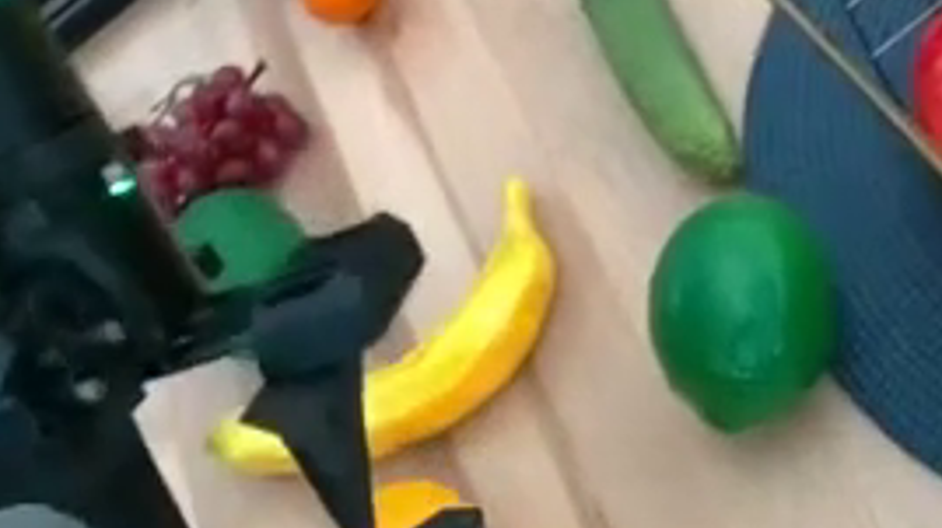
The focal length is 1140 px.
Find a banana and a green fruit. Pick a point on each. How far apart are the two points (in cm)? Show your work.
Banana: at (446, 379), depth ≈ 46.8 cm
Green fruit: at (740, 277), depth ≈ 39.4 cm
Offset in the image plane ≈ 11.9 cm
Depth offset = 46.8 − 39.4 = 7.4 cm
Total distance = √(offset in the image plane² + depth offset²) = √(11.9² + 7.4²) = 14.0 cm
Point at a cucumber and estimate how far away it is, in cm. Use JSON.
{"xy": [649, 50], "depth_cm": 47.5}
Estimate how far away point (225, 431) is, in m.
0.51
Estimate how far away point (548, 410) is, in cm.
47.9
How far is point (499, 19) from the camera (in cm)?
55.7
